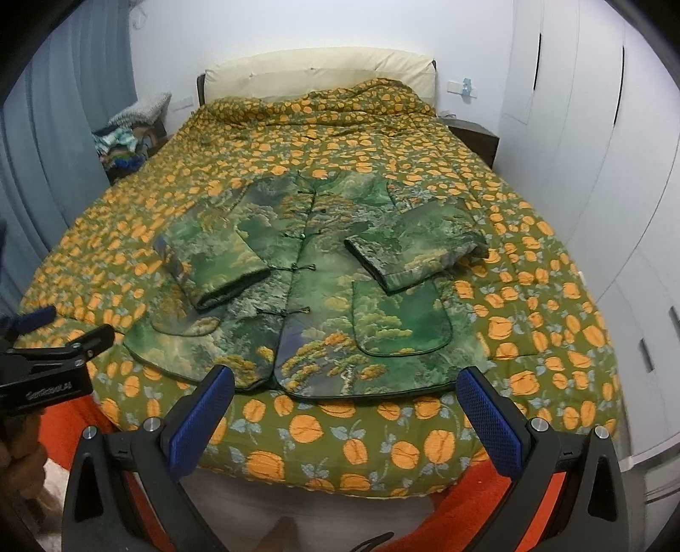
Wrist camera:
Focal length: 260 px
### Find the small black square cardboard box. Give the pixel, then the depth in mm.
not in view

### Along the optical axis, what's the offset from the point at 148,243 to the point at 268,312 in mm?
-167 mm

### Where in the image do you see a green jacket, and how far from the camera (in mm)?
323,297, 419 mm

